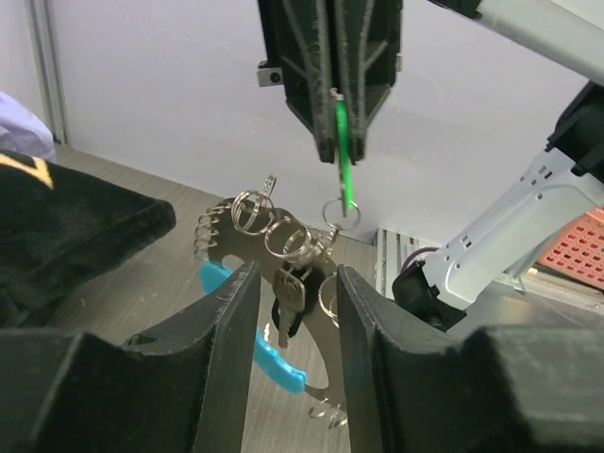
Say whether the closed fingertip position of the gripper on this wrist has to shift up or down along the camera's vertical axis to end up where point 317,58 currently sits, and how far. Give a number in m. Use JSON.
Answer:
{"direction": "up", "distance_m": 0.083}

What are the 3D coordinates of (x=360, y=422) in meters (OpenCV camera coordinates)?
(0.015, 0.049, 0.092)

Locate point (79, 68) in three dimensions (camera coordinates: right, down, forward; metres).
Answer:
(-0.440, -0.316, 0.723)

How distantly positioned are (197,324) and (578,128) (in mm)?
404

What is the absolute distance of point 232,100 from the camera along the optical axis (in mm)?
703

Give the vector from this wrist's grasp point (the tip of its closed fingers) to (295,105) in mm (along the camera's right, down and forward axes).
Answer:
(-1, -80, 42)

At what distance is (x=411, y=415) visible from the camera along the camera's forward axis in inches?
2.33

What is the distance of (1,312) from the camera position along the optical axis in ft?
1.09

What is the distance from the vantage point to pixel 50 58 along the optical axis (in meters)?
0.71

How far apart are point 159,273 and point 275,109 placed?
36.4 centimetres

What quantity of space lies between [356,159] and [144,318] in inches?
17.46

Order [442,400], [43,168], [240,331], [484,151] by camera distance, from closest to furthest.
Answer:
[442,400] < [240,331] < [43,168] < [484,151]

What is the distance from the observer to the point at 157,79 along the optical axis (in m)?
0.71

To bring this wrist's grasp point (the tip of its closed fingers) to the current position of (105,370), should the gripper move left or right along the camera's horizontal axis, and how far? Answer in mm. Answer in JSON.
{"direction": "left", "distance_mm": 20}

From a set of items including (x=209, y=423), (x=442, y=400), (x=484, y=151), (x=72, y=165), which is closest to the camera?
(x=442, y=400)

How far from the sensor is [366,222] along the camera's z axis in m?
0.80

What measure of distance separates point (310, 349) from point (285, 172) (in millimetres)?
383

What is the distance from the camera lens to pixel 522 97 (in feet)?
2.01

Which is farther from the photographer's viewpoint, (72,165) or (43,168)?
(72,165)

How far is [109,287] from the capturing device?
0.52 metres

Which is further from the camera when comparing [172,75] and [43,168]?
[172,75]

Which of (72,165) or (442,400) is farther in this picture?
(72,165)

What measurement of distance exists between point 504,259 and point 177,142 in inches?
25.39

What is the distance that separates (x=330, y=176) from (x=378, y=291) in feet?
0.83

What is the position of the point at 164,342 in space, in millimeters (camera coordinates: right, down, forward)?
(-26, 22, 69)

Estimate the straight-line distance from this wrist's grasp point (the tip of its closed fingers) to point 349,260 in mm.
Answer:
553

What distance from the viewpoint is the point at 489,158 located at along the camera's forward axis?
0.68 metres
